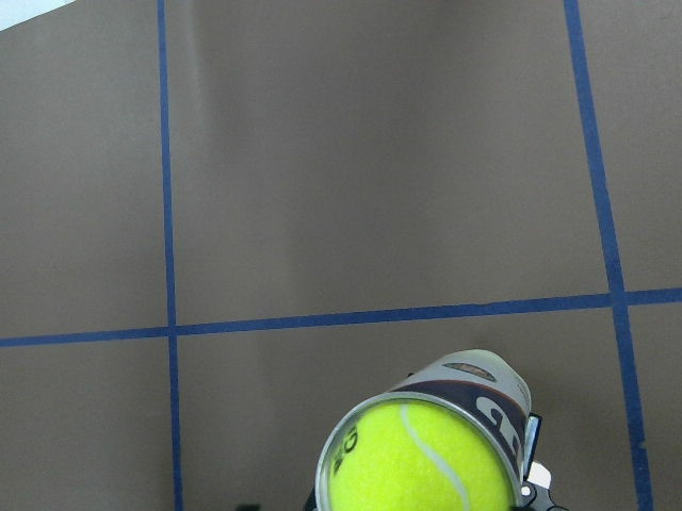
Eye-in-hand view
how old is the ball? can't tell from a photo
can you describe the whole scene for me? most of the view is a plain brownish-grey surface crossed by blue lines that form a grid. near the bottom there's a light-coloured, cup-like piece with a dark band, holding a bright yellow-green tennis ball. a bit of something white shows in the top left corner.
Has the tennis ball at (422, 460) got more than 300 mm of space between it and the camera? no
Which is further off, the spot at (122, 70) or the spot at (341, 334)? the spot at (122, 70)
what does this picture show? a yellow-green tennis ball sits in the opening of a rounded holder, above a brownish-grey surface marked with blue lines.
With the spot at (604, 334) as zero, what's the depth of the spot at (74, 248)? A rough figure will do. around 201 mm
